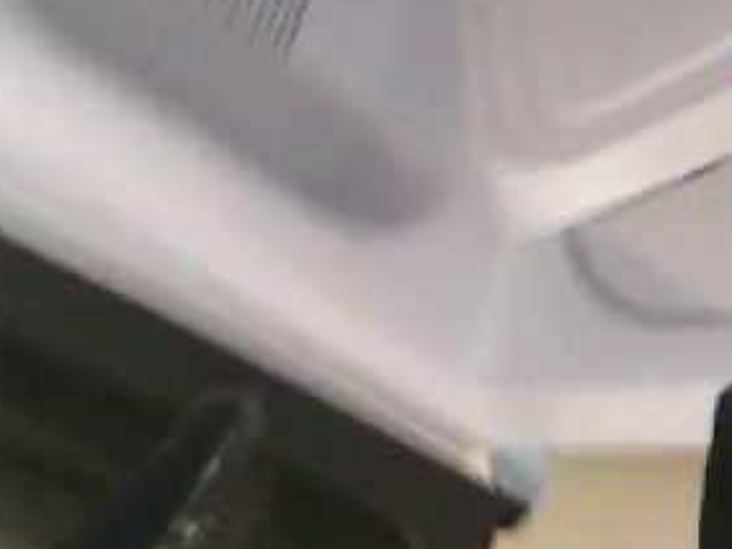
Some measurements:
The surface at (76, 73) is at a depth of 22.4 cm.
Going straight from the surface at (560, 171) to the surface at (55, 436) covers 10.6 cm.
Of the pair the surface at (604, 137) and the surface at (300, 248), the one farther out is the surface at (300, 248).
